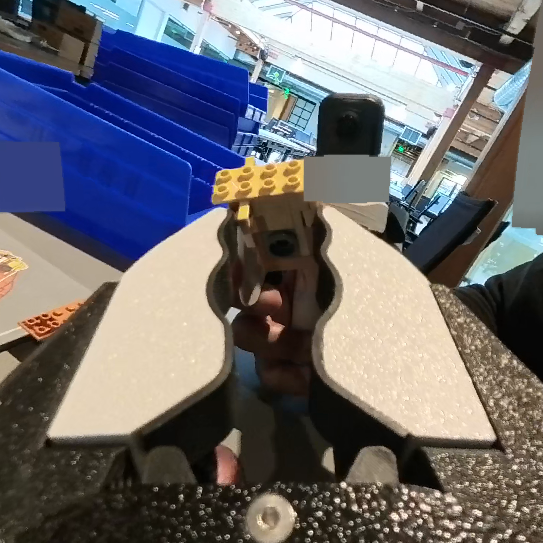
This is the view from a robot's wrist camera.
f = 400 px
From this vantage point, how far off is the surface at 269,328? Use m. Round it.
The depth of the surface at 269,328 is 0.23 m.
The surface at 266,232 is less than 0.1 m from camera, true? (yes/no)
no
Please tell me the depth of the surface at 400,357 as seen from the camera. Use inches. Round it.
Looking through the camera, the surface at 400,357 is about 3 in away.
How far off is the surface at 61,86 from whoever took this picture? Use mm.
The surface at 61,86 is at a depth of 514 mm.
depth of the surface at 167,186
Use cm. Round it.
The surface at 167,186 sits 32 cm from the camera.
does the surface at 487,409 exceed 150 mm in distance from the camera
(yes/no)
no
